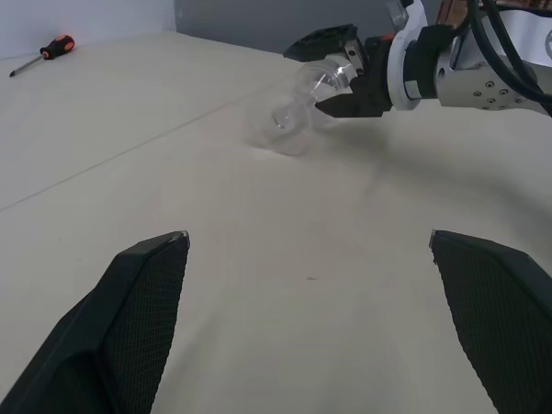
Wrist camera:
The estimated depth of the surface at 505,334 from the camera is 7 centimeters.
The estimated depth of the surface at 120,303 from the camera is 6 centimeters.
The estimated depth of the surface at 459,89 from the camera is 28 centimeters.
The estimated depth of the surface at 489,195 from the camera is 32 centimeters.
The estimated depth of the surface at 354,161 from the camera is 36 centimeters.
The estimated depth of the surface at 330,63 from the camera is 33 centimeters.
